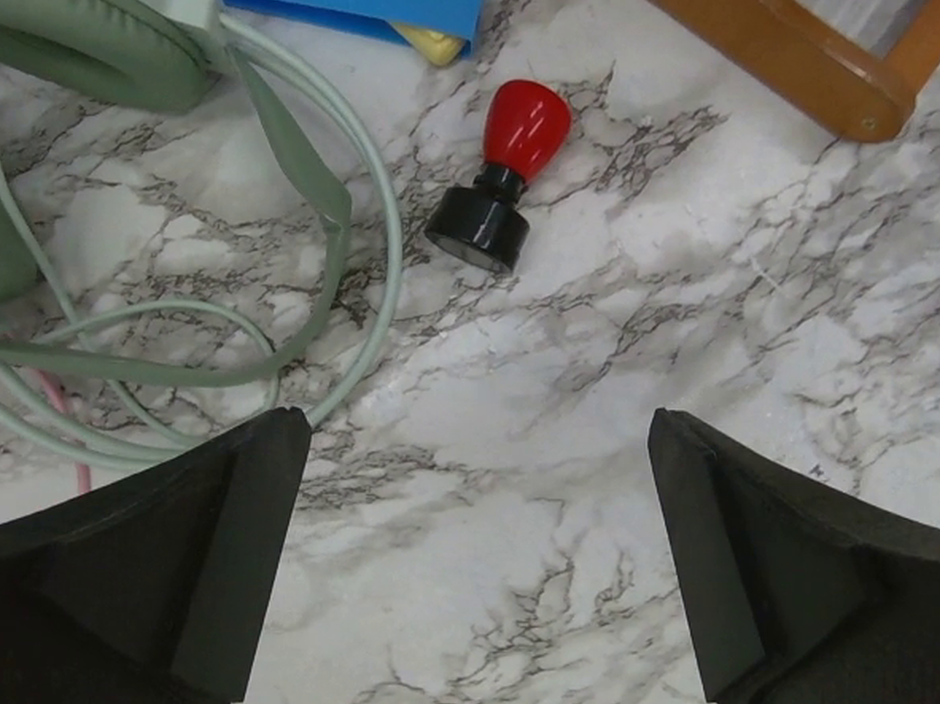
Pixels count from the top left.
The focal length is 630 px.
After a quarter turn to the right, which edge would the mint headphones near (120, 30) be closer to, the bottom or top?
top
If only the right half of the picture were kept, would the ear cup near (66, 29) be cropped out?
yes
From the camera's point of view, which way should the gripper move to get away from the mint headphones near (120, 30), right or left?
right
